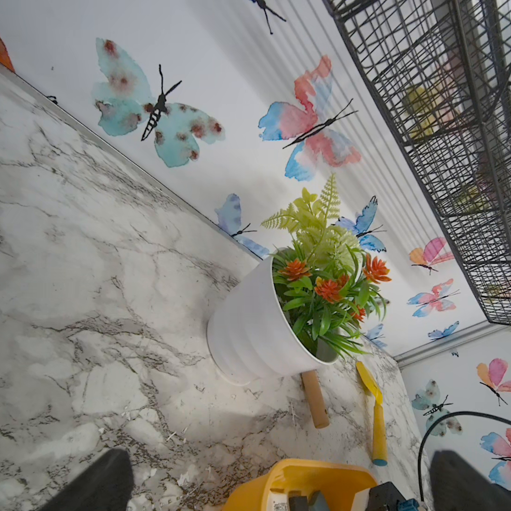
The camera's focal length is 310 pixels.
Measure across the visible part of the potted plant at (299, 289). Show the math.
True span ~ 19.1 cm
Edges: (208, 342), (365, 252)
Span in the image = sqrt((365 - 208)**2 + (342 - 252)**2) = 181 px
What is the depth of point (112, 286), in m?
0.30
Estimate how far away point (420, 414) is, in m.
0.92
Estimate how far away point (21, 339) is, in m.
0.22
